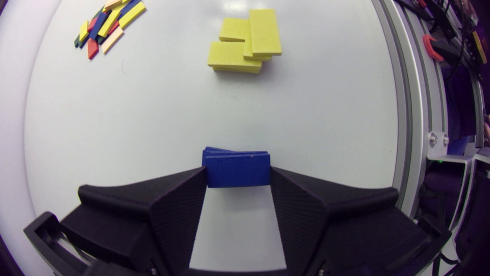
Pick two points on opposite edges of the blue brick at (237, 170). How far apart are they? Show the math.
True size ≈ 2.7 cm
Edges: (237, 154), (238, 186)
Apparent size = √((238 - 237)² + (186 - 154)²) = 32 px
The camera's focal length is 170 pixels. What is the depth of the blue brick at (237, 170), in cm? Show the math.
Depth = focal length · true size / apparent size = 170 · 2.7 / 32 = 14.3 cm
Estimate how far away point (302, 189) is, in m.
0.07
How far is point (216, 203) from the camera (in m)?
0.14
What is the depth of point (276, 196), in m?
0.12
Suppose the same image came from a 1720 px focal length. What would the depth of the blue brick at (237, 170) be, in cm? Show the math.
Depth = focal length · true size / apparent size = 1720 · 2.7 / 32 = 145.1 cm
